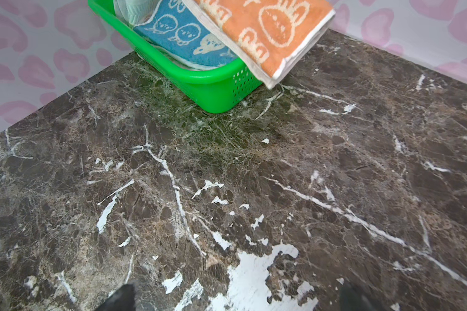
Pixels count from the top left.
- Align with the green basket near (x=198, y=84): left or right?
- Left, that's it.
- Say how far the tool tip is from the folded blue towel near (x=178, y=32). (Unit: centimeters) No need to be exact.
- Around 44 centimeters to the folded blue towel near (x=178, y=32).
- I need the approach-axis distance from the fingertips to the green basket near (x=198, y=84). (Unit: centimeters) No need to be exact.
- 21 centimeters from the fingertips.
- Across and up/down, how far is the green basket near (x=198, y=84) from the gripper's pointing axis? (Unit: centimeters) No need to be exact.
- The sideways and vertical offset from the gripper's axis to the green basket near (x=198, y=84) is 4 centimeters left and 6 centimeters up.
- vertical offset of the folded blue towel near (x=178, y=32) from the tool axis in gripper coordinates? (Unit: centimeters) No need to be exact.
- The gripper's vertical error to the folded blue towel near (x=178, y=32), expressed in its own frame, is 13 centimeters up.
